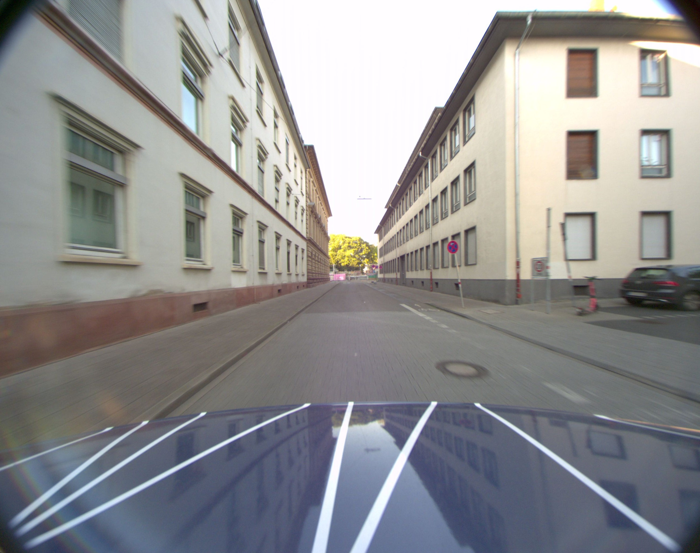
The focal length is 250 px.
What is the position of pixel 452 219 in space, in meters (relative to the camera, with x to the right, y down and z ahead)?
(6.54, -3.88, 15.93)

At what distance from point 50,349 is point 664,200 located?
1979 cm

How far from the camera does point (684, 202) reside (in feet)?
34.3

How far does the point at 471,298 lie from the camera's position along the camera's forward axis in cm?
1359

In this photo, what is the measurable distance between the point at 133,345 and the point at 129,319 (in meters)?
0.58

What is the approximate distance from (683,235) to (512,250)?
739 cm

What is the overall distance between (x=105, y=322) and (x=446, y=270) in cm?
1682

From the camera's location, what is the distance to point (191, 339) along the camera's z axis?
239 inches

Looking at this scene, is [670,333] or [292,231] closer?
[670,333]

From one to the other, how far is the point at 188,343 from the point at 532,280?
12.5 metres

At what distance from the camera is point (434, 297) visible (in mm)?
16700

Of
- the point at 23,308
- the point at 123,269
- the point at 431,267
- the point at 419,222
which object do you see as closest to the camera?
the point at 23,308

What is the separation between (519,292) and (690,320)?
4.27 m

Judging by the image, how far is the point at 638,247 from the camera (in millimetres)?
10450

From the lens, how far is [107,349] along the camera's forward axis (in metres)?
4.84

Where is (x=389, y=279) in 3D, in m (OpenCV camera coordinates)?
(6.57, 0.10, 42.91)

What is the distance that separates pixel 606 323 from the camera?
7173mm

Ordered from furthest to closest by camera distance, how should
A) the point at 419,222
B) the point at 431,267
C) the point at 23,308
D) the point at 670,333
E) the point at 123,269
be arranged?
the point at 419,222
the point at 431,267
the point at 670,333
the point at 123,269
the point at 23,308

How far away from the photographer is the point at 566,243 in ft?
34.4

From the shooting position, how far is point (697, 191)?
1044cm

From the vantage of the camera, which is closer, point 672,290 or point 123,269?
point 123,269

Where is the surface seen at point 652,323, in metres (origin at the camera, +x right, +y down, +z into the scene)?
(8.61, 1.27, 7.03)
